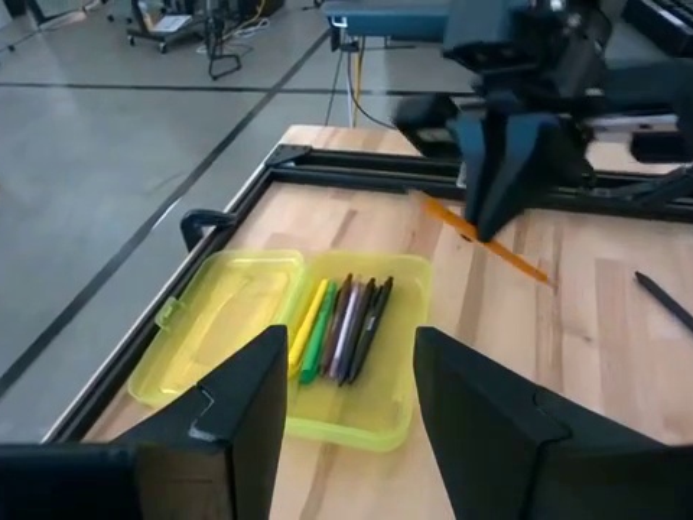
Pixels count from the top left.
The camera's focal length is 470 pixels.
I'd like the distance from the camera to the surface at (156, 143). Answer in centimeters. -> Around 272.5 cm.
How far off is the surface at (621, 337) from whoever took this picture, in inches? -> Close to 18.6 in.
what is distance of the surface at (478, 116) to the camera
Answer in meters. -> I'd say 0.313 m.
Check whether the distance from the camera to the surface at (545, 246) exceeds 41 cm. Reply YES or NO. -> YES
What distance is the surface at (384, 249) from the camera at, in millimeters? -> About 597 mm.
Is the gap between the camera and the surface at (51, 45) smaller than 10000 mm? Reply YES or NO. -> YES
